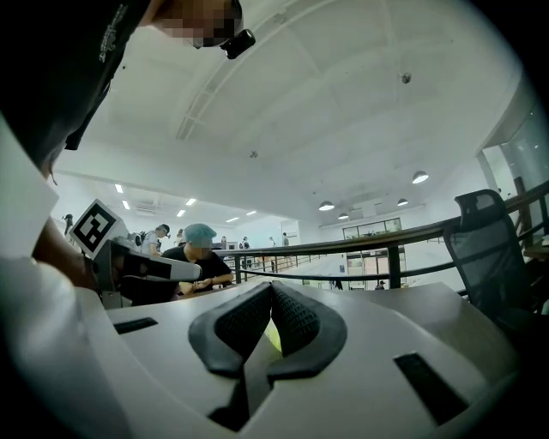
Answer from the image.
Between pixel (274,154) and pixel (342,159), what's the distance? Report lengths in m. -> 2.20 m.
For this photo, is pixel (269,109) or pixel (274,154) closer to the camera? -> Pixel (269,109).
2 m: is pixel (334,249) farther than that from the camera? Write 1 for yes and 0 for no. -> 0
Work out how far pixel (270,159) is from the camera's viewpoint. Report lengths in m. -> 3.75 m.
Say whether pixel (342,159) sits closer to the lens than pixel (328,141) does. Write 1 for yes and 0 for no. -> 0
